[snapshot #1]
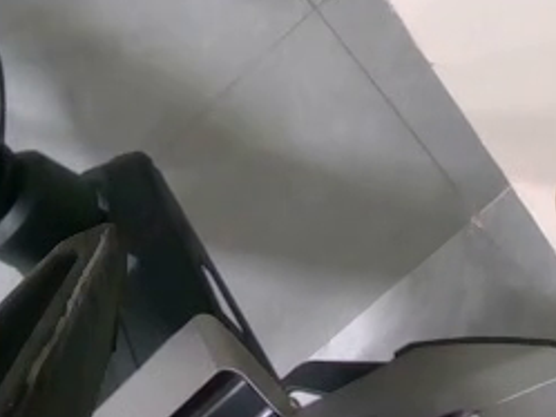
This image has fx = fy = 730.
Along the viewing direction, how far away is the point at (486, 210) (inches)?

It's 37.3 inches away.

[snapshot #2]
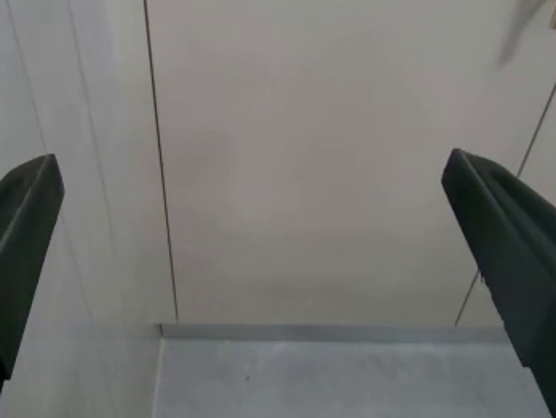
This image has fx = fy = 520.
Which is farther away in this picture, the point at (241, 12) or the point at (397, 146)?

The point at (397, 146) is farther.

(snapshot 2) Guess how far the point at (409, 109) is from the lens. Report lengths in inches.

Roughly 19.7 inches from the viewpoint.

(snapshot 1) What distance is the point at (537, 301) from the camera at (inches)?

Approximately 33.4 inches.

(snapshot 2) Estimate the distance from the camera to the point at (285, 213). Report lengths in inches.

About 22.8 inches from the camera.

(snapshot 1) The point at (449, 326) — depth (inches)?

About 35.7 inches.

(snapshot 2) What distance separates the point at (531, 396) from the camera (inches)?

33.9 inches, roughly.

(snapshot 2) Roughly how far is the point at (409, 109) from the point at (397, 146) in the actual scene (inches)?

That's roughly 1.6 inches.

